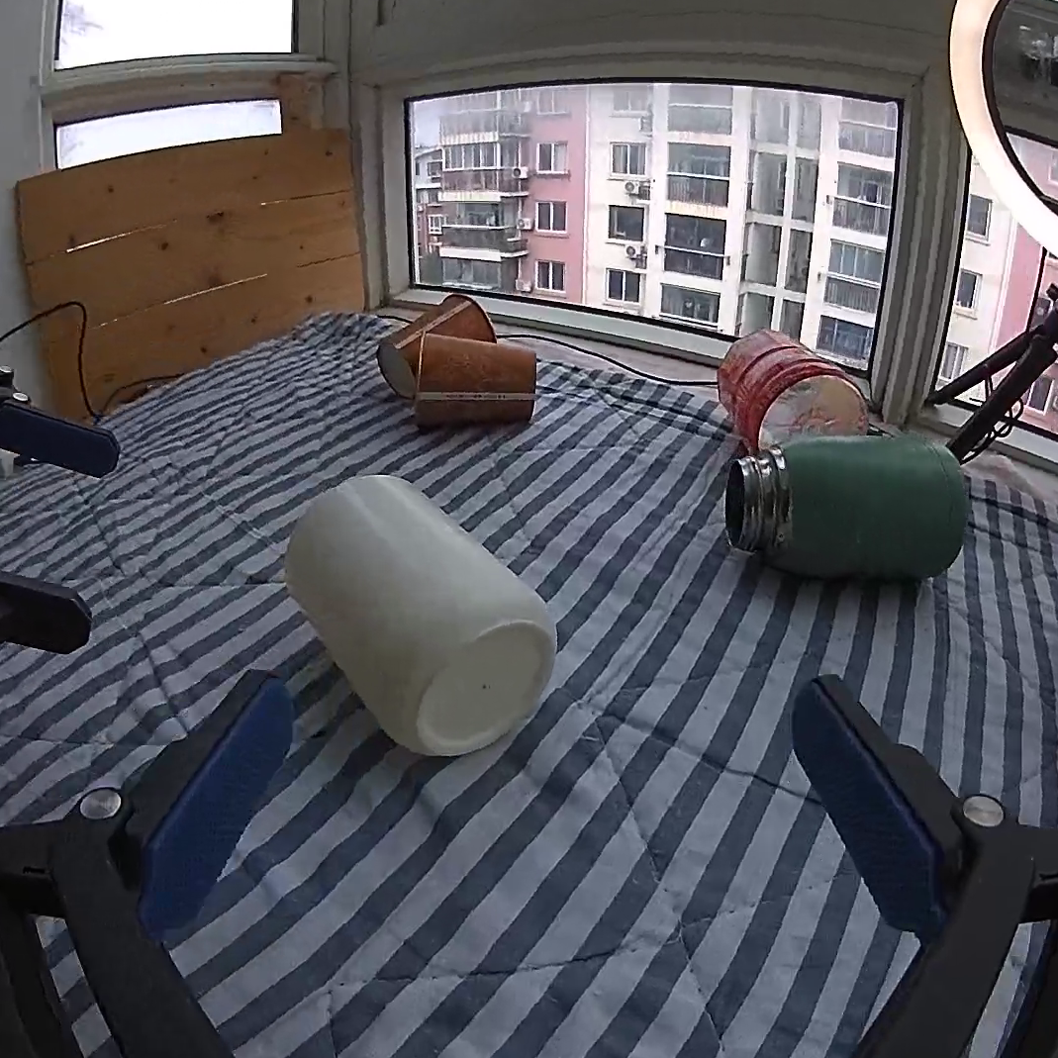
Would a small pan to the right move the wooden board located at (191,251) closer to the edge of the picture?
Yes.

Which side of centre would the wooden board located at (191,251) appear on in a copy of this photo wrongly mirrored left-to-right twice, left or right?
Left.

